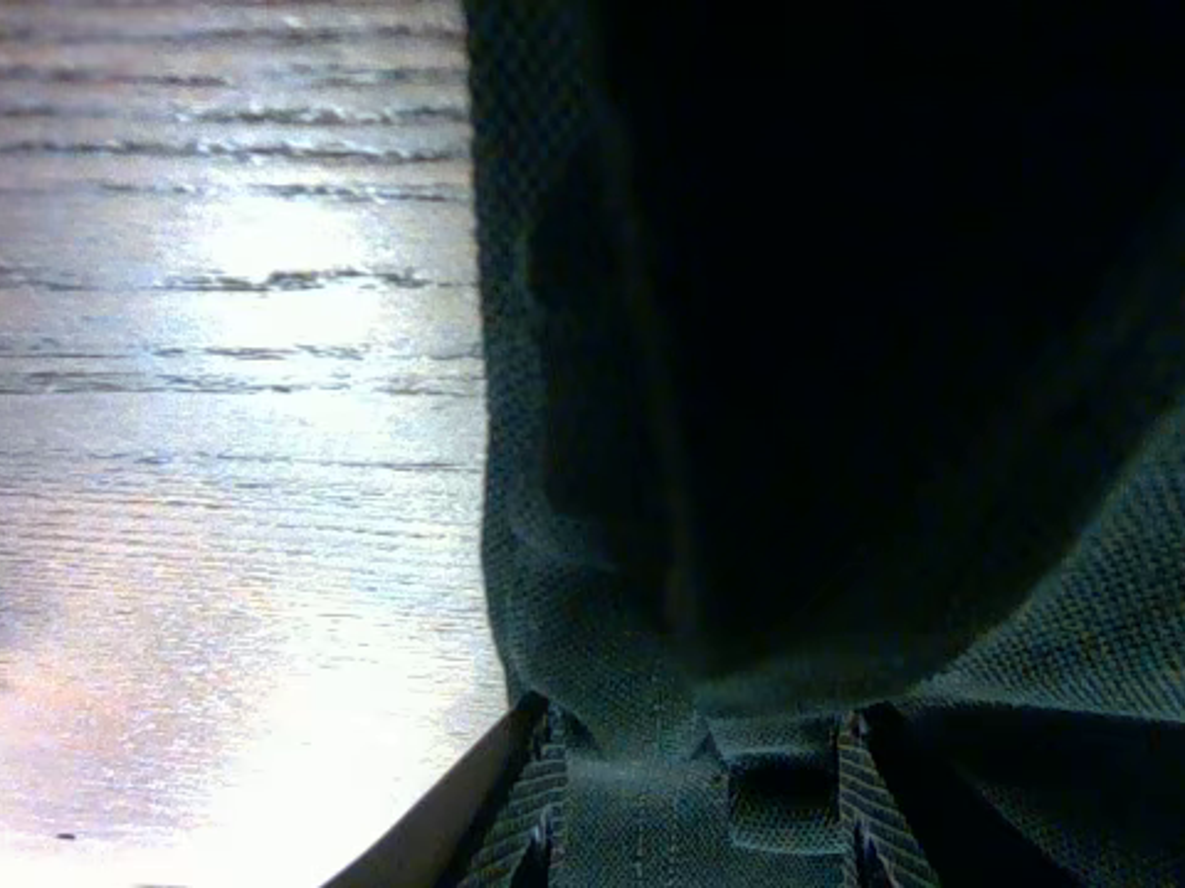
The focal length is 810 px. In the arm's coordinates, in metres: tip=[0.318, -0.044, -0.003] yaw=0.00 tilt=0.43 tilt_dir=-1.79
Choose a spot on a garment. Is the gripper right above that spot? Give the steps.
Garment: at (993, 336)
Going straight down, the gripper lands at: (701, 729)
Offset right in the picture ≈ 0.018 m
Offset up in the picture ≈ 0.061 m
Picture right, in the arm's axes = (cos(yaw), sin(yaw)) = (cos(0.00), sin(0.00)) = (1.000, 0.000)
Picture up, in the arm's axes = (-sin(yaw), cos(yaw)) = (0.000, 1.000)
Move = offset right × picture right + offset up × picture up = 0.018 × (1.000, 0.000) + 0.061 × (0.000, 1.000) = (0.018, 0.061) m
New position = tip + move = (0.318, -0.044) + (0.018, 0.061) = (0.336, 0.017) m
Length of the move = √(0.018² + 0.061²) = 0.064 m
Lined up (within 0.02 m)? 0.064 ≥ 0.02, so no
